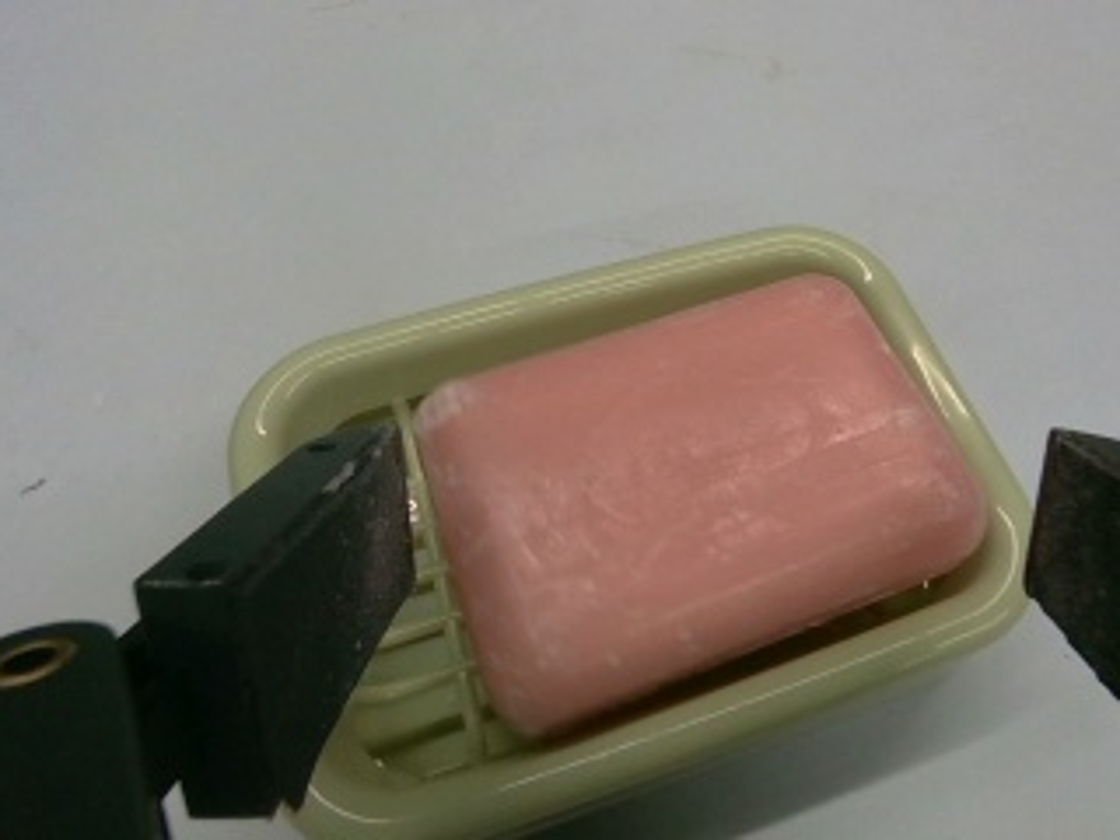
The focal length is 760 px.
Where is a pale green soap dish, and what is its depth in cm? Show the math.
Position in the image: (446, 743)
Edges: (565, 277), (687, 766)
Apparent span = sqrt((687 - 565)**2 + (766 - 277)**2) = 504 px
Physical span ~ 8.5 cm
Distance from the camera = focal length * physical span / apparent span = 760 * 8.5 / 504 = 12.8 cm
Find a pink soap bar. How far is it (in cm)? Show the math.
Position in the image: (701, 481)
Edges: (456, 577), (915, 387)
Apparent span = sqrt((915 - 456)**2 + (577 - 387)**2) = 497 px
Physical span ~ 7.5 cm
Distance from the camera = focal length * physical span / apparent span = 760 * 7.5 / 497 = 11.5 cm
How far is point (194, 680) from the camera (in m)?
0.06
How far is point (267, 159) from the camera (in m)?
0.20
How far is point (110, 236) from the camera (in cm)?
18.2
